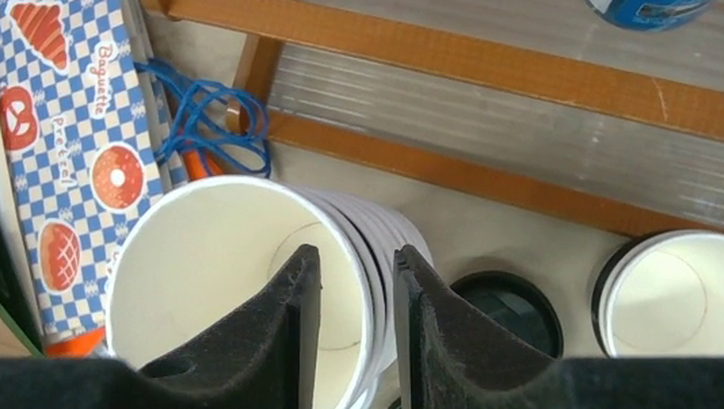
For pixel column 446, row 329 versus pixel column 663, row 137, closer to the camera is pixel column 446, row 329.
From the lens, pixel column 551, row 164 is about 16 inches away.
Measured from the camera, pixel column 381, row 96 is 17 inches away.
From pixel column 381, row 96 to pixel column 551, row 164 it is 5 inches.
Pixel column 720, row 29 has a depth from the camera of 15 inches.
The estimated depth of pixel column 532, row 118 from the camera is 16 inches.
